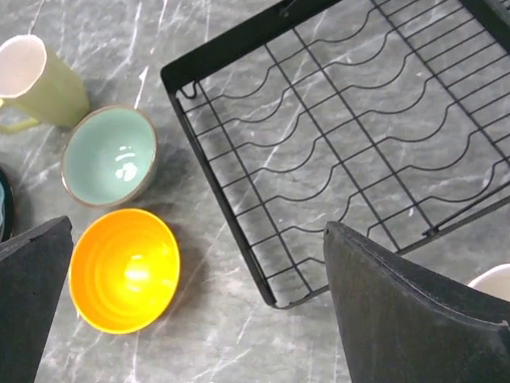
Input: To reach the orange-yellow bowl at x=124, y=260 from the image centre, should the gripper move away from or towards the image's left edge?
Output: towards
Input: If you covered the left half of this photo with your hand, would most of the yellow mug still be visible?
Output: no
